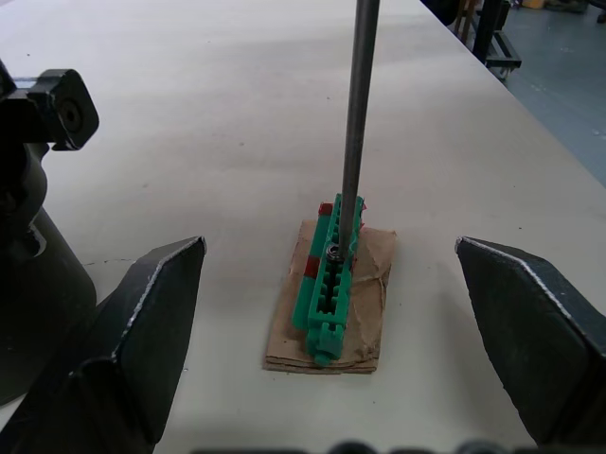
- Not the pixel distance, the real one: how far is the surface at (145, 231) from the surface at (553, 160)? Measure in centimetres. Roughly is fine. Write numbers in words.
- Fifteen centimetres
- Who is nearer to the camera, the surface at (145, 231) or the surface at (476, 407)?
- The surface at (476, 407)
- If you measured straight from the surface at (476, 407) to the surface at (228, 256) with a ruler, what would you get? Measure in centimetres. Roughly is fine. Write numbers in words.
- Seven centimetres
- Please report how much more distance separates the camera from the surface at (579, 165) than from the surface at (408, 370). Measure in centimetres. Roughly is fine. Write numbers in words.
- Five centimetres
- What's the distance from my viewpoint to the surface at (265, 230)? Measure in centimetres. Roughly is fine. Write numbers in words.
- Twelve centimetres
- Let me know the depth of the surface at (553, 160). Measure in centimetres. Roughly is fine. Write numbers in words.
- Fourteen centimetres
